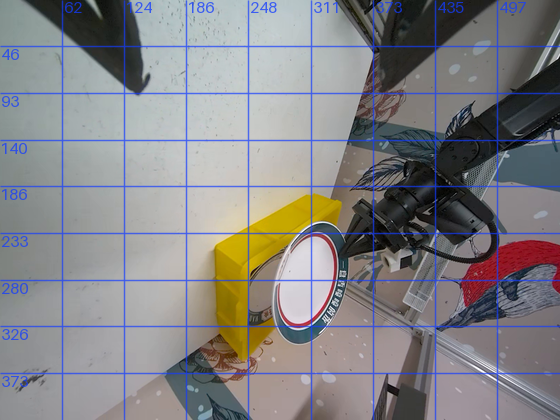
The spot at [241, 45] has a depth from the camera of 33.9 cm.
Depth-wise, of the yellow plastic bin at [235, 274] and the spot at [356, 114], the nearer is the yellow plastic bin at [235, 274].
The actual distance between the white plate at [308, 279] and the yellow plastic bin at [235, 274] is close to 12.7 cm.
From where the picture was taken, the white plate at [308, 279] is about 41.9 cm away.
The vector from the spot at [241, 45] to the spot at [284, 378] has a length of 61.6 cm.
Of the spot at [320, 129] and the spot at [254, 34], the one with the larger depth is the spot at [320, 129].
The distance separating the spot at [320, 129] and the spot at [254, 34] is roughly 29.5 cm.
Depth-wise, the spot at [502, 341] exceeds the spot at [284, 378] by 15.2 cm.
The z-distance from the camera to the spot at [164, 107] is 27.9 cm.
